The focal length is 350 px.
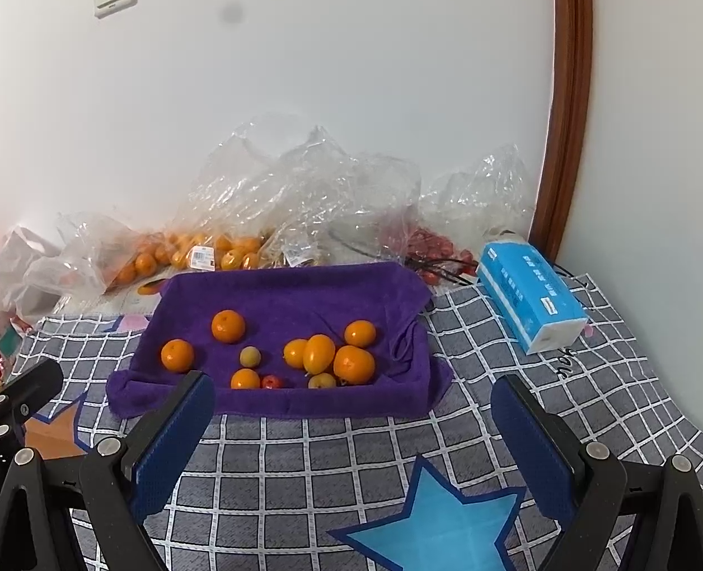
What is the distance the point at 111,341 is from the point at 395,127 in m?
0.546

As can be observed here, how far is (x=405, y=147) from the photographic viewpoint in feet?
1.774

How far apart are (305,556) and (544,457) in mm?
234

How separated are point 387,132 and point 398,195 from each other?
171mm

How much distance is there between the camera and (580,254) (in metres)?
0.551

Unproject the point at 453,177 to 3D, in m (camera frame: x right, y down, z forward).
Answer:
(0.180, -0.190, 0.571)

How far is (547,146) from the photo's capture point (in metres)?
0.549

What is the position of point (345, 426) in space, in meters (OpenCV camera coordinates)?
(-0.006, 0.138, 0.316)

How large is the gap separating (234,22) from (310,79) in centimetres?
16.0

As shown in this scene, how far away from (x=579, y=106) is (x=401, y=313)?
0.495 meters

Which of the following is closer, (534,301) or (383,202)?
(534,301)

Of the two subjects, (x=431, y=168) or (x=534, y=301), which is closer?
(x=534, y=301)

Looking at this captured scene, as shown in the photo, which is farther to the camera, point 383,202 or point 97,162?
point 97,162

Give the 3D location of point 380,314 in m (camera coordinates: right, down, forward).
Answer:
(0.037, 0.036, 0.439)

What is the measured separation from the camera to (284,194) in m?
0.502

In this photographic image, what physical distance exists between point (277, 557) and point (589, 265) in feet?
2.109

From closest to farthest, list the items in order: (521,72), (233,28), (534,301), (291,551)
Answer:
(291,551) → (534,301) → (233,28) → (521,72)

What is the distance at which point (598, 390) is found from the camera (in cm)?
31.0

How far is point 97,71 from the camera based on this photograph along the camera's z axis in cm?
38.4

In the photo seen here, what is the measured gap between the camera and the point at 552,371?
1.121 feet

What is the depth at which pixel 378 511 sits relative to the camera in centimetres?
24.3

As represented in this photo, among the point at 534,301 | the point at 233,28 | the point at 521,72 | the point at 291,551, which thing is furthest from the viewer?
the point at 521,72

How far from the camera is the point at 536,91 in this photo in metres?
0.489
